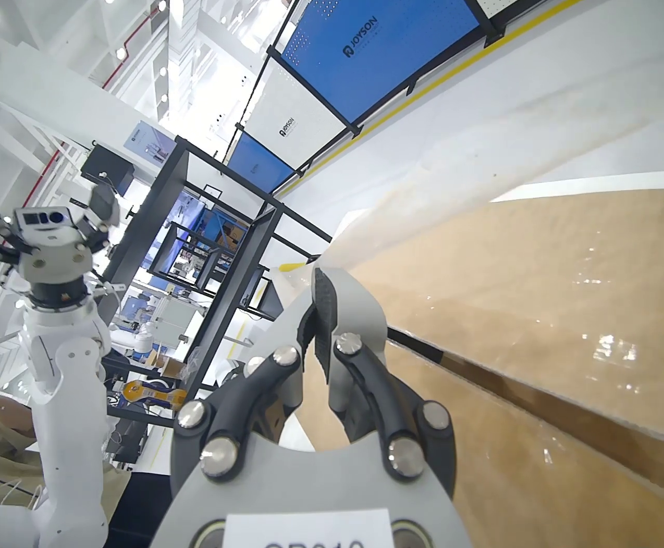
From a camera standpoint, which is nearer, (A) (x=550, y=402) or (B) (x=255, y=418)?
(B) (x=255, y=418)

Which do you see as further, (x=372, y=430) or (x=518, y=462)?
(x=518, y=462)

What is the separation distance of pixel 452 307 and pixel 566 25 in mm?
2000

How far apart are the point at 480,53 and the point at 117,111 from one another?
12.278 feet

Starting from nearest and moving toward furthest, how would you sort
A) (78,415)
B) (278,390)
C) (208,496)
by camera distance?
(208,496)
(278,390)
(78,415)

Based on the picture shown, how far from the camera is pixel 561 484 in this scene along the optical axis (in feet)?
0.319

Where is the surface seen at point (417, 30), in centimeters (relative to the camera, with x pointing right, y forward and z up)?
(60.2, 164.5, 171.2)

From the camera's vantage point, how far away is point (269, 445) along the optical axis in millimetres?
61

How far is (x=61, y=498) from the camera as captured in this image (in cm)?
27.8

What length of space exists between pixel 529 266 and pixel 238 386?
160 mm

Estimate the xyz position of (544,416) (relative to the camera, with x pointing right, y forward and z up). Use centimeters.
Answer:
(10.1, 11.6, -6.9)

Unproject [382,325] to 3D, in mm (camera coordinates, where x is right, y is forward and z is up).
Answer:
(18, 94, -20)

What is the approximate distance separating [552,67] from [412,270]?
169.7 centimetres

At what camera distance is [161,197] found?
712mm

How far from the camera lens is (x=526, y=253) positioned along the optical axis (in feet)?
0.482

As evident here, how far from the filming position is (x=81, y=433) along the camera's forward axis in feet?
1.018

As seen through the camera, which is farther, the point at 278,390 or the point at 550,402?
the point at 550,402

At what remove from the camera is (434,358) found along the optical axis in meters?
0.168

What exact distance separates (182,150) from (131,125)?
3211 millimetres

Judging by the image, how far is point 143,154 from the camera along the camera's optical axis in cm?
285.4

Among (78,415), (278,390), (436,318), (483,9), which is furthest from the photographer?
(483,9)

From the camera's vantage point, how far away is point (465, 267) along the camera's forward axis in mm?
172

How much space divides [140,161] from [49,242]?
139.82 inches
